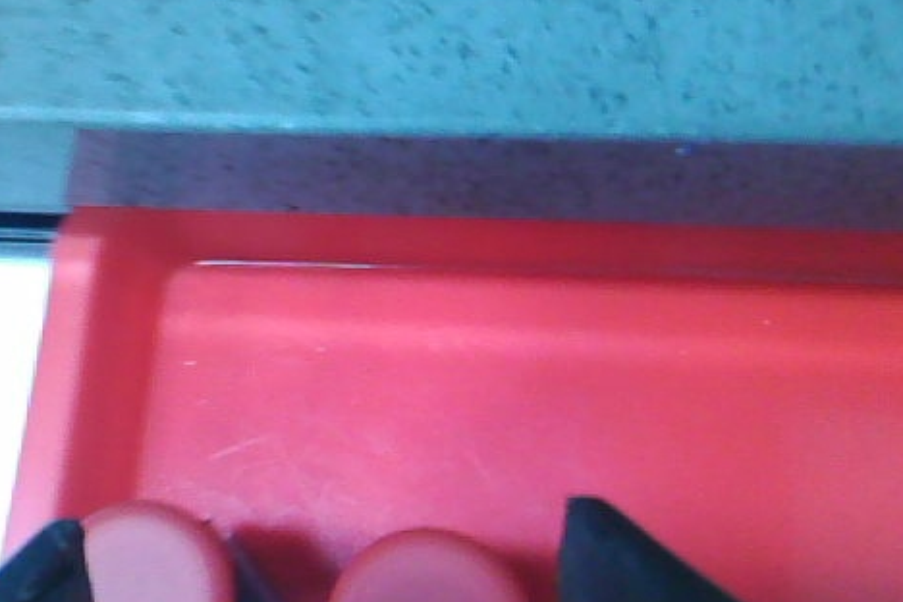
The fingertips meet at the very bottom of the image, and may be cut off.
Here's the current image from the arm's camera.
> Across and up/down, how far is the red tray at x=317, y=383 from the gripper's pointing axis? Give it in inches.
It's 0.1 in to the left and 1.6 in down.
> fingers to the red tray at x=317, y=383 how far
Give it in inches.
Around 6.1 in, I'd say.
